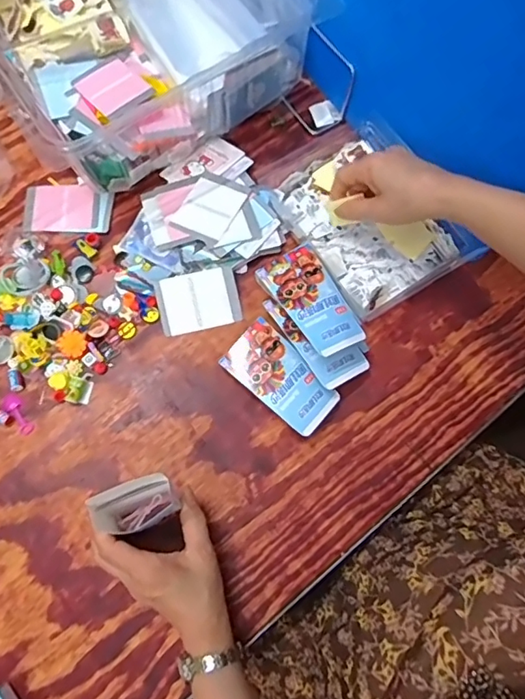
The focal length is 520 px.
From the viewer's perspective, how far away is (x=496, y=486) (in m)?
0.556

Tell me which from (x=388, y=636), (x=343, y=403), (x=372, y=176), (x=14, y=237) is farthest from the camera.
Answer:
(x=14, y=237)

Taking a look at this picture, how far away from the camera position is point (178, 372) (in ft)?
1.856

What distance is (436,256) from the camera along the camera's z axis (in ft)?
1.887

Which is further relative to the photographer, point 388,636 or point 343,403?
point 343,403

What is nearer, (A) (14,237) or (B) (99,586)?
(B) (99,586)

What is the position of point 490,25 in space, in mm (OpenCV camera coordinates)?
(216, -308, 495)

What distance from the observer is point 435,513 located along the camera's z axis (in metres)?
0.520

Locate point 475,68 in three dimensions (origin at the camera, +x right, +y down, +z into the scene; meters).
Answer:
(0.215, -0.284, 0.527)

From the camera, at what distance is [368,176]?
0.506 meters

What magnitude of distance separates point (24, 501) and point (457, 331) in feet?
1.618

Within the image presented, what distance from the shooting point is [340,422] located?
0.551 metres

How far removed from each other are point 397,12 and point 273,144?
0.193m

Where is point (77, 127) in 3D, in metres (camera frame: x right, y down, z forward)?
(-0.207, -0.249, 0.584)

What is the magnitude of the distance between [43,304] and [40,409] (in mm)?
116

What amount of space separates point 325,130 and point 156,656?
2.037ft

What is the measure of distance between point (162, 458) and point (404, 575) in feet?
0.844

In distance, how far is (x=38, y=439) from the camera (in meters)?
0.542

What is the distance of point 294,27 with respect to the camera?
59.6 cm

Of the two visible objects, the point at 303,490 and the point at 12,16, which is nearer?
the point at 303,490

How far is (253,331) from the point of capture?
54.7cm

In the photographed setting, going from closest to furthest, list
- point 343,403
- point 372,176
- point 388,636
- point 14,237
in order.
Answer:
point 388,636
point 372,176
point 343,403
point 14,237

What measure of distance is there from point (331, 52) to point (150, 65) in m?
0.218
